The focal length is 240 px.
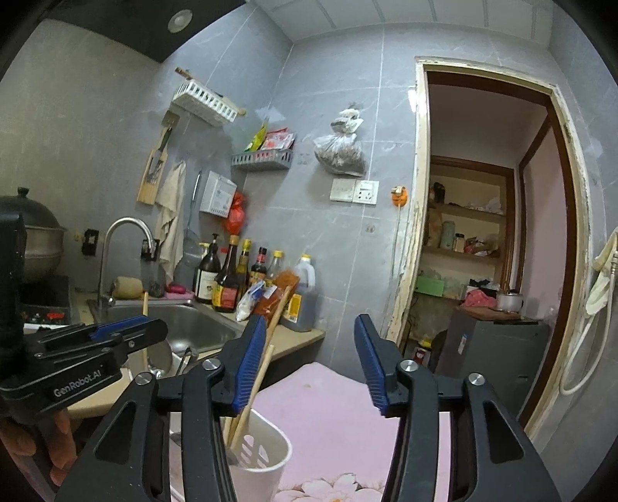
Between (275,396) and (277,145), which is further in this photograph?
(277,145)

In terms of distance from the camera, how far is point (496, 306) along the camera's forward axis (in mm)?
1050

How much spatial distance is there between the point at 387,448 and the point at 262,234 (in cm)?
86.4

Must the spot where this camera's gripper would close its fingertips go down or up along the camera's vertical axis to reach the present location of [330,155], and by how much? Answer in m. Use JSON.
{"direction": "up", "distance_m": 0.383}

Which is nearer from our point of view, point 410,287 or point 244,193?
point 410,287

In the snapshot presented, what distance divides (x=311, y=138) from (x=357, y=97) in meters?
0.276

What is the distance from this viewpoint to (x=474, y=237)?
5.468 ft

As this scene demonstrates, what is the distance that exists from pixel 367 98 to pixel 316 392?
1.026 m

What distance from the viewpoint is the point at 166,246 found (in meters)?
0.711

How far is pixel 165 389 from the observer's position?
63mm

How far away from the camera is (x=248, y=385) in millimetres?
76

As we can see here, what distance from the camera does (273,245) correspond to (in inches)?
36.84

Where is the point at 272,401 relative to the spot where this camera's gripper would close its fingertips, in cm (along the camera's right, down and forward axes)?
(-5.7, 20.3, 21.2)

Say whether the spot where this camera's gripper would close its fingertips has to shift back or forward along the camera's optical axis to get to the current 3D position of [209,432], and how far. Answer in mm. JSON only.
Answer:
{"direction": "back", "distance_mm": 83}

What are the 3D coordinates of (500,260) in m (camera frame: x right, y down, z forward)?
(1.615, 0.025, 1.493)

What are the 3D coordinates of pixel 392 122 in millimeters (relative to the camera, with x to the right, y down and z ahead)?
(323, -509, 752)

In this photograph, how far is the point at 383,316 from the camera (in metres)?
0.721

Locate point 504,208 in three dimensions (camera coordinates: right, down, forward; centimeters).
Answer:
(168.8, -41.9, 147.3)

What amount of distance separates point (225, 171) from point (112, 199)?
1.677 feet

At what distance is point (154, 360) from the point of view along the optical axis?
186 millimetres

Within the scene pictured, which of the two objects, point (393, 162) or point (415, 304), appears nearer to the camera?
point (393, 162)

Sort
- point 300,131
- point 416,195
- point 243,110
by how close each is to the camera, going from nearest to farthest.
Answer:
1. point 416,195
2. point 243,110
3. point 300,131

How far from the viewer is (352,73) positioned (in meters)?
0.844

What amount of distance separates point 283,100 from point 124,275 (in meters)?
1.056

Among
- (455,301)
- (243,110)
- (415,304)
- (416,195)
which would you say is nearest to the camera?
(416,195)

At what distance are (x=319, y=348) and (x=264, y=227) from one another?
0.525m

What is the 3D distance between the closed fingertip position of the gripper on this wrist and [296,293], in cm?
63.3
